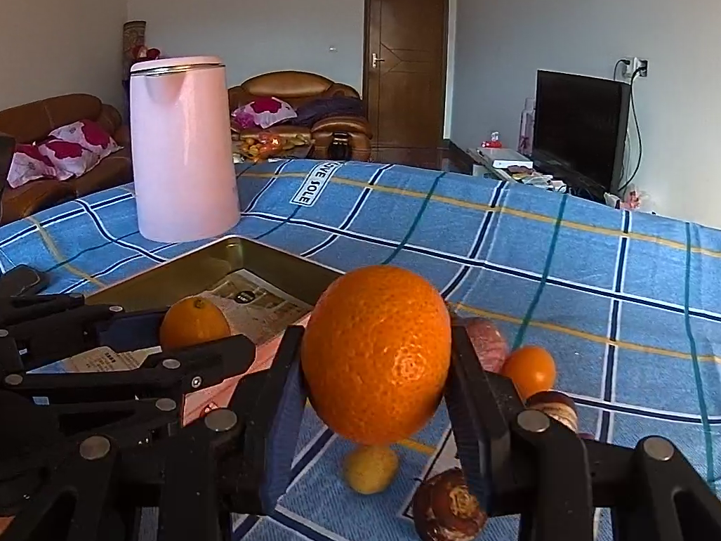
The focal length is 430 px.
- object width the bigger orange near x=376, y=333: 0.035 m
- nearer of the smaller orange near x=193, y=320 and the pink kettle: the smaller orange
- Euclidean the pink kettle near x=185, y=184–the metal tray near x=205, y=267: 0.145 m
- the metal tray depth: 0.365 m
